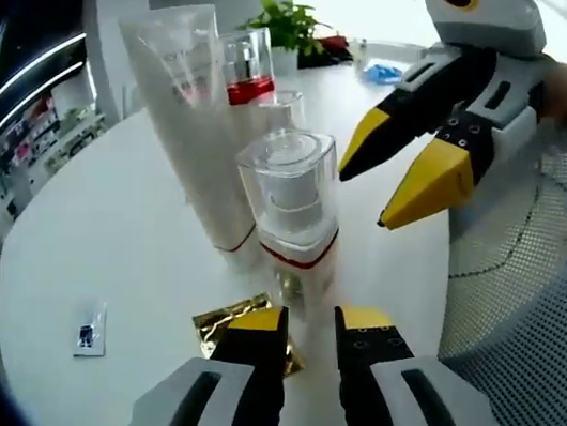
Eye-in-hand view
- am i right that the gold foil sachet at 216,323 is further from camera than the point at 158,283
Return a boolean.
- False
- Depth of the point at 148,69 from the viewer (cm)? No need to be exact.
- 7 cm.
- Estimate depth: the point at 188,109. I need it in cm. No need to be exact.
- 9 cm.
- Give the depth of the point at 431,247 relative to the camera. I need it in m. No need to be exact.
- 0.17 m.
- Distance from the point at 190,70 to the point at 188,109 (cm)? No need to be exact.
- 2 cm.
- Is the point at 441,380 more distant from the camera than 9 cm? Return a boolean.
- False
